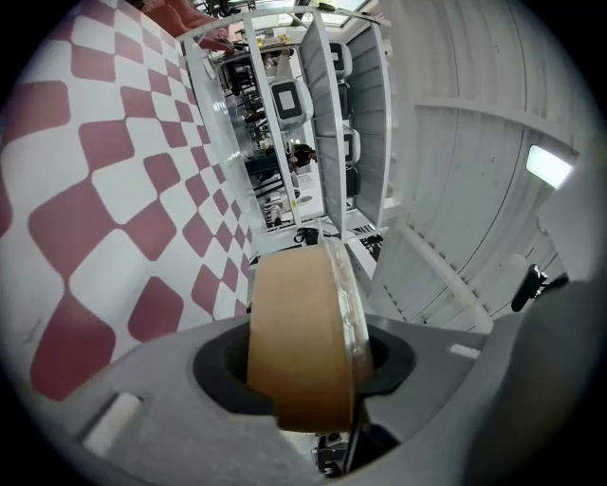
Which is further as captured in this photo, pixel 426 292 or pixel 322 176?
pixel 426 292

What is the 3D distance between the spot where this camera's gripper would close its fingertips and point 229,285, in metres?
0.330

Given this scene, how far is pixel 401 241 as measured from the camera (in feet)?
9.133

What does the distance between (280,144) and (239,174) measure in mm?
549

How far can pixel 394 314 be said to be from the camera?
11.806 feet

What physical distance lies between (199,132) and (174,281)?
47.3cm

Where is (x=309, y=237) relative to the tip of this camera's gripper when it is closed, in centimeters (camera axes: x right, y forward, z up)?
(5.7, 132.1, 8.8)

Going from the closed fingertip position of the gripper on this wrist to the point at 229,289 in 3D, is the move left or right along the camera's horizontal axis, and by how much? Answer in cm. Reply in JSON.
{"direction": "left", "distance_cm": 20.8}

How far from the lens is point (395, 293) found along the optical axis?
3408 mm

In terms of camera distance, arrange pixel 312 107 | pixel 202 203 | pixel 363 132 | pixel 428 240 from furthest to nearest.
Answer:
pixel 428 240 > pixel 363 132 > pixel 312 107 > pixel 202 203

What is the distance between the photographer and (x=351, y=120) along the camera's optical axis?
136.1 cm

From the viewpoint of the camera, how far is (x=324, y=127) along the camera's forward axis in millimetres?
1136

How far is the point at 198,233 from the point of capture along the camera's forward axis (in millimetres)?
288

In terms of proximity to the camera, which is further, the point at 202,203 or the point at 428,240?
the point at 428,240

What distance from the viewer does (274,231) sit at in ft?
6.668

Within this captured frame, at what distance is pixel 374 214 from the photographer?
1.629 metres

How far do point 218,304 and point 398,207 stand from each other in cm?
271.0

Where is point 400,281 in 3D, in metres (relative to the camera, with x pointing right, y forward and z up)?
(2.433, 3.104, -1.006)

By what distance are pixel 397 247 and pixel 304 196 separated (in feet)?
12.515

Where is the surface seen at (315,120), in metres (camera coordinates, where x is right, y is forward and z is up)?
(0.132, 1.276, 1.314)

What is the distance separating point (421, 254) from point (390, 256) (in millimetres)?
1054

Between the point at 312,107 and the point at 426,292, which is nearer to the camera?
the point at 312,107

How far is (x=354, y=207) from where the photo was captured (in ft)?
6.980

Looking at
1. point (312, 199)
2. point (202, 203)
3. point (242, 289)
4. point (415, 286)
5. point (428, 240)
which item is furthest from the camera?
point (312, 199)

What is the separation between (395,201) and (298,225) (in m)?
1.915

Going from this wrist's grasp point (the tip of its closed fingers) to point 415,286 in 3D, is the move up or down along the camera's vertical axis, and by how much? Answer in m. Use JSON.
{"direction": "down", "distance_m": 0.931}

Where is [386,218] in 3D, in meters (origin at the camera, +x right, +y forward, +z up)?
(1.409, 2.210, 0.380)
